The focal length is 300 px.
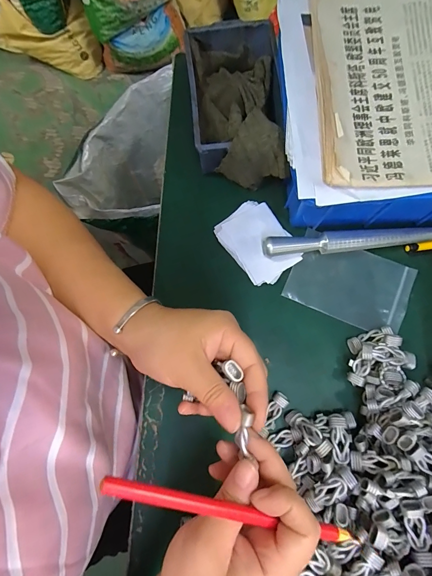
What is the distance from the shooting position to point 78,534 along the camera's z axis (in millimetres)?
208

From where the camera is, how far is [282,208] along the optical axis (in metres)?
0.341

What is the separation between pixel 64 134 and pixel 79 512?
1.428m

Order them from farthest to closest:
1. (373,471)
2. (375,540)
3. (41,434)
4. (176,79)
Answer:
(176,79) → (373,471) → (375,540) → (41,434)

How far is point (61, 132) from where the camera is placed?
4.184ft

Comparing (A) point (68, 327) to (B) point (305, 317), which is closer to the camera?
(A) point (68, 327)

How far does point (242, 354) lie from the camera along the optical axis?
21.5 centimetres

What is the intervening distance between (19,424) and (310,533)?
0.187 meters

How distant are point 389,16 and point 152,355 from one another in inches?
13.79

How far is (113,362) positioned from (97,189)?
43.2cm

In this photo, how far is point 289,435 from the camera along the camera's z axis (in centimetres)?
28.8

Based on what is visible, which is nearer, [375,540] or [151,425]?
[375,540]

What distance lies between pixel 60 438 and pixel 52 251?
14.3 centimetres

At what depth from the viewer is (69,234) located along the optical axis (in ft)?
0.840

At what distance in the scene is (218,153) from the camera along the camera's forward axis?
0.296 m

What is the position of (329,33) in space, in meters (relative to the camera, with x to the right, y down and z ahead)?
(0.097, -0.219, 0.261)

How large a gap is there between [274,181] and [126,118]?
1.208ft

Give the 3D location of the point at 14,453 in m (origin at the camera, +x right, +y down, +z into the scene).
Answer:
(-0.125, 0.103, 0.188)

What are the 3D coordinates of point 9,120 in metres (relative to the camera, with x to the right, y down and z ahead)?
(-0.903, -0.732, 1.324)

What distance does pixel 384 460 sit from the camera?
25.2 cm

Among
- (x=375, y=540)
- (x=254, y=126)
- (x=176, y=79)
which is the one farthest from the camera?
(x=176, y=79)

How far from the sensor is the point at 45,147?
1.267 meters

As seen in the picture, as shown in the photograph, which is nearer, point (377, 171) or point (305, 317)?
point (377, 171)
